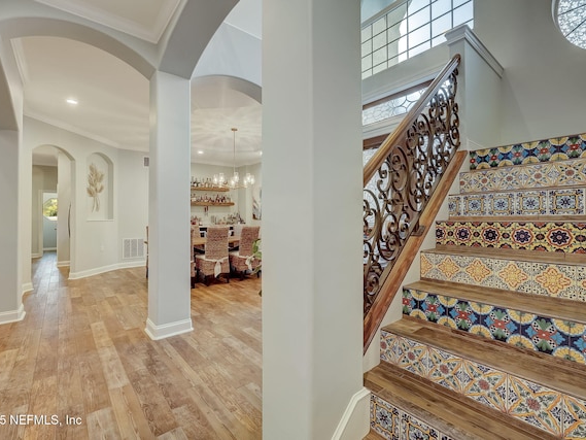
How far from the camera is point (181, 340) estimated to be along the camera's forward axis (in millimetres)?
2507

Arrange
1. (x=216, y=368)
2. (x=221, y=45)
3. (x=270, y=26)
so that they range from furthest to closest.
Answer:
(x=221, y=45) → (x=216, y=368) → (x=270, y=26)

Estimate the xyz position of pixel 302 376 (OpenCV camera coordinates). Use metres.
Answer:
(0.03, 0.55, 0.94)

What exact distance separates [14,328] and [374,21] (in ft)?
21.9

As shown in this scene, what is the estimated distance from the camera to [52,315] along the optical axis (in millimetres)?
3225

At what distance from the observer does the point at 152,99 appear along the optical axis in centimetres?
271

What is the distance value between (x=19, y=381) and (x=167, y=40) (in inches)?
112

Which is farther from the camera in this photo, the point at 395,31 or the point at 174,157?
the point at 395,31

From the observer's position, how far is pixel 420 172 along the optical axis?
174 cm

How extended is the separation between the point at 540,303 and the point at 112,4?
137 inches

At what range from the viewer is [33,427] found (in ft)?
4.89

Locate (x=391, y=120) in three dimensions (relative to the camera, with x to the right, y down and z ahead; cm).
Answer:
(130, -131, 354)

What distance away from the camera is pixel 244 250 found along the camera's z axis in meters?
5.06

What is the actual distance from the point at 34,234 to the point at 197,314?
8835 millimetres

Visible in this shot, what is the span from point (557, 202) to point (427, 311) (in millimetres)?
977

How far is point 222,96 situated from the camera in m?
3.98

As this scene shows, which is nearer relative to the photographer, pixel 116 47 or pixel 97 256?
pixel 116 47

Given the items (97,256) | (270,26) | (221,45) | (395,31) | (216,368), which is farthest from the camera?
(97,256)

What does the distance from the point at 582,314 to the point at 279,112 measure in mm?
1388

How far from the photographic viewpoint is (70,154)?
5.30 meters

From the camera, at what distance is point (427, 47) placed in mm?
4073

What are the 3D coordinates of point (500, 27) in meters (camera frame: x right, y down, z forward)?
(2.66, -2.47, 3.43)

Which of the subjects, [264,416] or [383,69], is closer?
[264,416]
